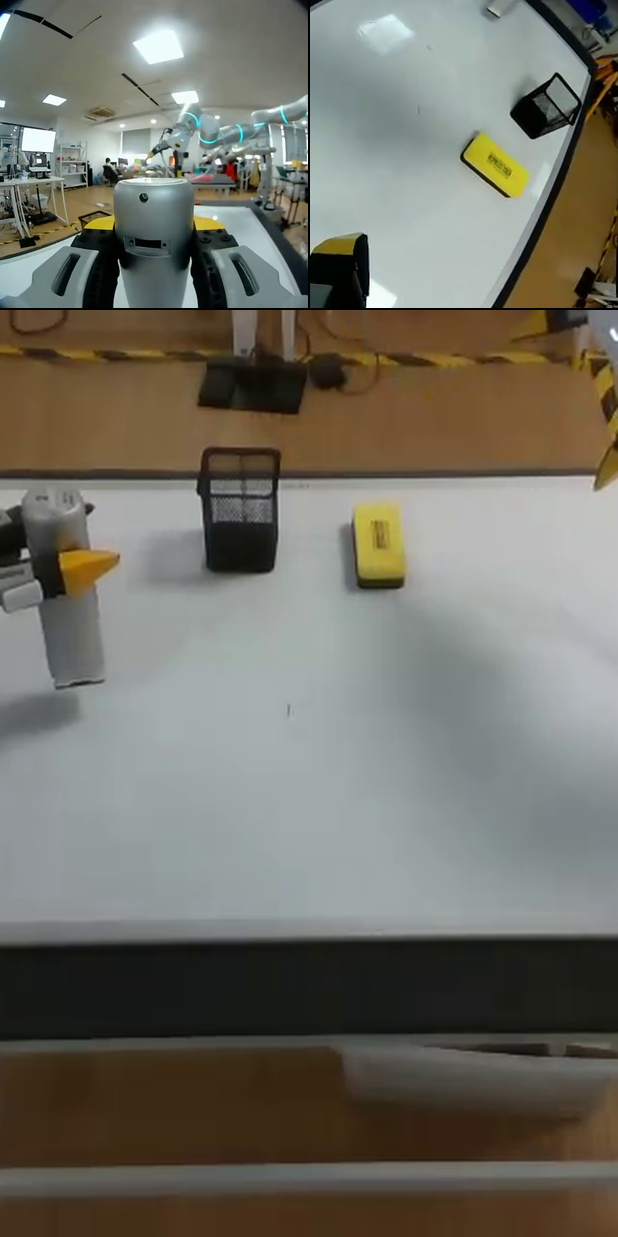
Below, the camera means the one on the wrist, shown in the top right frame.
**Range to the eraser at x=496, y=164 in centimetres? A rough figure will do.**
34 centimetres

